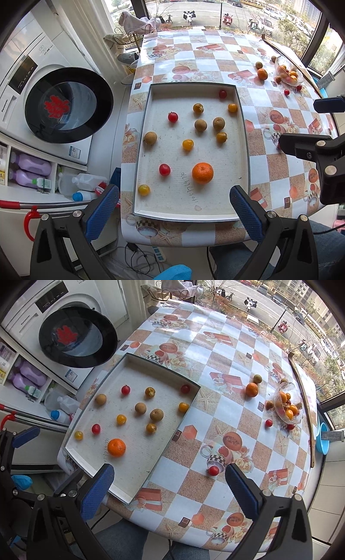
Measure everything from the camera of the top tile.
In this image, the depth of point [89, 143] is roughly 88.6cm.
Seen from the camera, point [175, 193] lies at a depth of 24.4cm.
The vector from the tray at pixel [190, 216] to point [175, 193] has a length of 5.2cm.
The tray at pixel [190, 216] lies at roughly 22.3cm from the camera.
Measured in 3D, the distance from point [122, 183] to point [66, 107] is 47.9cm.
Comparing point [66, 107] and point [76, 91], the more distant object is point [76, 91].
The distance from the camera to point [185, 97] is 30.8cm.
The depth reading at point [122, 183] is 26.9cm.
